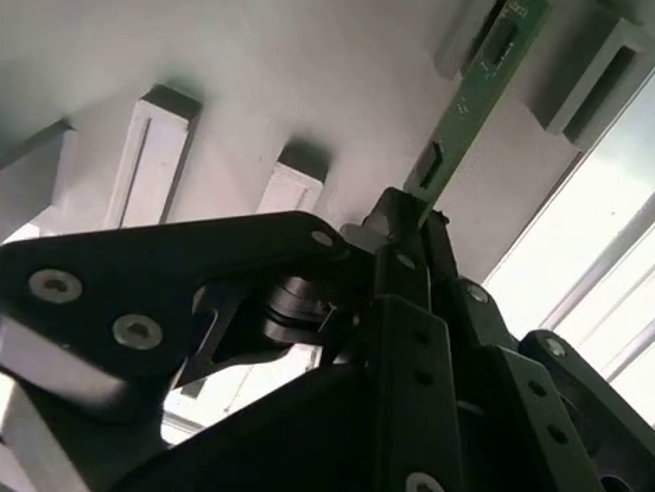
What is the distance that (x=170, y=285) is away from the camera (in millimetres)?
87

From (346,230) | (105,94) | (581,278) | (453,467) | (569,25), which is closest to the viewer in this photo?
(453,467)

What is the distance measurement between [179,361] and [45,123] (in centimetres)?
15.8

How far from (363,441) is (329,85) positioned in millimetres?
131

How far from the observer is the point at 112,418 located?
72 millimetres

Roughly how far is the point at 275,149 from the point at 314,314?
9.2cm

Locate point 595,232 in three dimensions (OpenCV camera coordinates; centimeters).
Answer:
(10.1, -0.5, 20.1)

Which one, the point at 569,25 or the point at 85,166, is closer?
the point at 569,25

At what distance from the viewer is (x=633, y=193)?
19.2cm

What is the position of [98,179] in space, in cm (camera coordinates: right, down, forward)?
(-8.3, -2.4, 20.7)

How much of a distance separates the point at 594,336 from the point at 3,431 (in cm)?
21.6

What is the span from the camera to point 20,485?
8.1 cm

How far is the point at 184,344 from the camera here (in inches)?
3.07

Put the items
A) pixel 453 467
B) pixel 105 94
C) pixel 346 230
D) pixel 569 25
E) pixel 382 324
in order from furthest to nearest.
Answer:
pixel 105 94 → pixel 569 25 → pixel 346 230 → pixel 382 324 → pixel 453 467

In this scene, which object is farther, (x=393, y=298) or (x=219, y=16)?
(x=219, y=16)

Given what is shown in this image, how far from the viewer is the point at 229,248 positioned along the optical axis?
0.101 m

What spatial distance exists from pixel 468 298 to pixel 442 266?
1.6 cm

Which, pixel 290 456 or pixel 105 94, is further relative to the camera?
pixel 105 94

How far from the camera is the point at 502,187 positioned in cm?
19.0

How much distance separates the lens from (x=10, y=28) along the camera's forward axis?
0.184 m

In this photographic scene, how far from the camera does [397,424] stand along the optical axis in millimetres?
72

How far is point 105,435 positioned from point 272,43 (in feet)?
0.445

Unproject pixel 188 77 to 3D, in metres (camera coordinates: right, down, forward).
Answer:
(-0.045, -0.055, 0.184)
